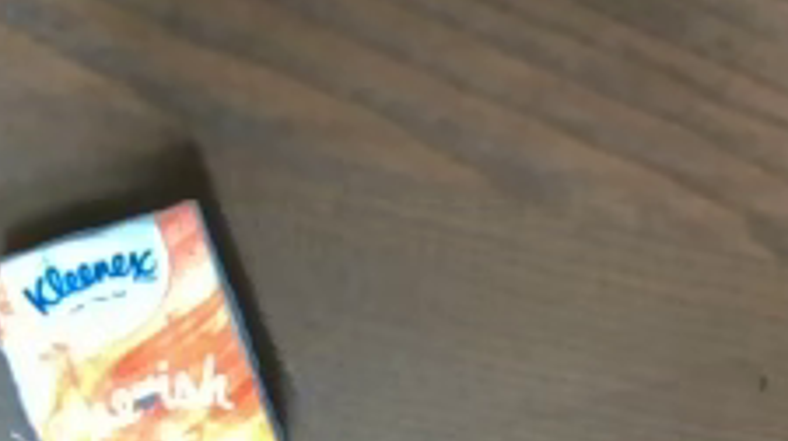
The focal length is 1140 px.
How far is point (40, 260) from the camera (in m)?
0.254
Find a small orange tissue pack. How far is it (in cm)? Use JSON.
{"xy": [110, 309], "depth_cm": 25.6}
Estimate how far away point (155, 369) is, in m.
0.258
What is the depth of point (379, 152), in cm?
30.2
